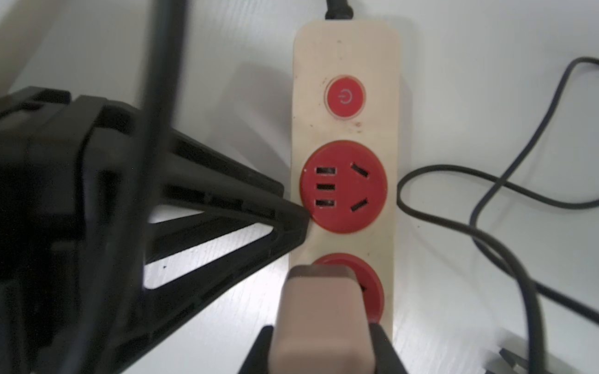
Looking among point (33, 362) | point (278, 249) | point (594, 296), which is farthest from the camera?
point (594, 296)

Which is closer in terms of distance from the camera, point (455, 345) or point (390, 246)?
point (390, 246)

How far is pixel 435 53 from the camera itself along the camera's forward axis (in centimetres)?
15.0

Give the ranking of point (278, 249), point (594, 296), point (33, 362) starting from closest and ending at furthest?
point (33, 362)
point (278, 249)
point (594, 296)

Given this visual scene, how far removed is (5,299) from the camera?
2.83 inches

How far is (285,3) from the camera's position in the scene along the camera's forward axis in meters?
0.16

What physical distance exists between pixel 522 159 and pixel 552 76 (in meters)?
0.04

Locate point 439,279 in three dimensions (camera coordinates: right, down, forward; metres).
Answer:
(0.072, 0.044, 0.159)

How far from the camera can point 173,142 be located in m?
0.11

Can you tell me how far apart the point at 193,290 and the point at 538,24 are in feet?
0.63

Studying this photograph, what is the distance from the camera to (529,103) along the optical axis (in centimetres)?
14.6

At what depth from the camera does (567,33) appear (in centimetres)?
14.2

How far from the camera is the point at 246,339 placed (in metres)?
0.17

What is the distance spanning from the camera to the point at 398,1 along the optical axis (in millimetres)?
151

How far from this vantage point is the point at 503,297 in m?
0.15

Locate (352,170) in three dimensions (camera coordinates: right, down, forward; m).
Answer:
(0.023, -0.007, 0.131)

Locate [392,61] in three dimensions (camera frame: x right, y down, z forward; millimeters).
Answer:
(40, -50, 127)

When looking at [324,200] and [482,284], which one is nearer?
[324,200]

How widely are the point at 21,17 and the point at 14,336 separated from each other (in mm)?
70

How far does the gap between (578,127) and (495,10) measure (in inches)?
2.68

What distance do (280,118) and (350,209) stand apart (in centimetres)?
6.1

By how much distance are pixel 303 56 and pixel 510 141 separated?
0.361 feet
